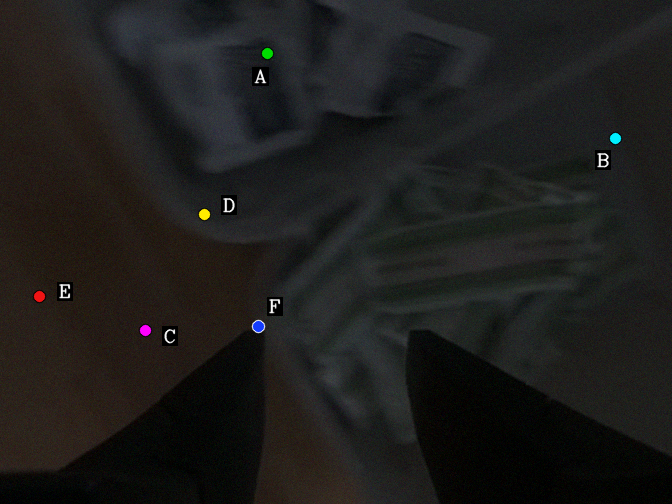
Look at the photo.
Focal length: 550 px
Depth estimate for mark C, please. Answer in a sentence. In camera coordinates, mark C has a depth of 21.6 cm.
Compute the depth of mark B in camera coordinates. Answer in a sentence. Measured from the camera, mark B is 25.7 cm away.
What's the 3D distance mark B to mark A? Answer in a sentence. From mark B to mark A it is 16.1 cm.
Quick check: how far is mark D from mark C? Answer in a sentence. The direct distance between mark D and mark C works out to 9.8 cm.
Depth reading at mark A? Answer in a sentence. The distance between the lens and mark A is 20.6 cm.
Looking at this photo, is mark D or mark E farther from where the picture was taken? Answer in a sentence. Comparing mark D with mark E, the object at greater depth is mark E.
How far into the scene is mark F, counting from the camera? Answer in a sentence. The camera sees mark F at a depth of 22.9 cm.
